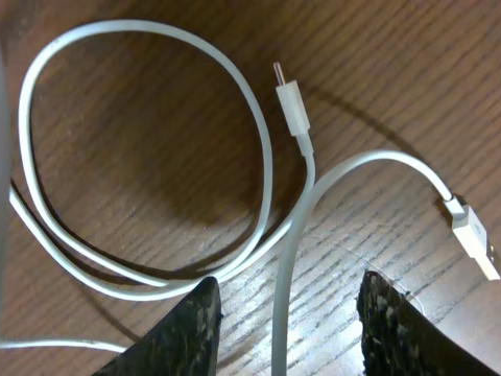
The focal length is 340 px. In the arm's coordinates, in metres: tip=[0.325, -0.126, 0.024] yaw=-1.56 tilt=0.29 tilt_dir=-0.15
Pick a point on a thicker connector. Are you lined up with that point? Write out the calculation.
Thicker connector: pixel (470, 233)
Going straight down, the gripper lands at: (278, 265)
Gap right in the picture ≈ 0.069 m
Gap up in the picture ≈ 0.014 m
Picture right, in the arm's axes = (cos(yaw), sin(yaw)) = (cos(-1.56), sin(-1.56)) = (0.011, -1.000)
Picture up, in the arm's axes = (-sin(yaw), cos(yaw)) = (1.000, 0.011)
Move = gap right × picture right + gap up × picture up = 0.069 × (0.011, -1.000) + 0.014 × (1.000, 0.011) = (0.015, -0.069) m
Target = tip + move = (0.325, -0.126) + (0.015, -0.069) = (0.340, -0.195) m
Distance to move = √(0.015² + (-0.069)²) = 0.071 m
Lined up (within 0.02 m)? 0.071 ≥ 0.02, so no
